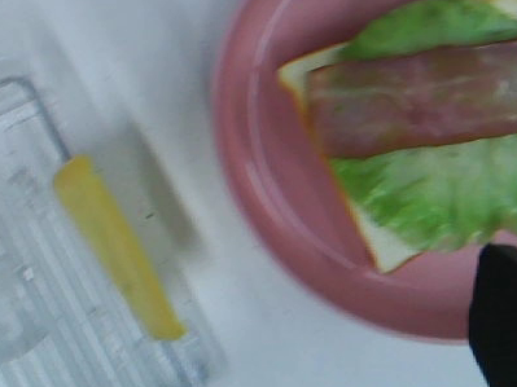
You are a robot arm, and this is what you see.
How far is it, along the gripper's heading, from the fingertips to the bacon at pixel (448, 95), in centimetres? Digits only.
16.8
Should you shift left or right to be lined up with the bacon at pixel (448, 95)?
right
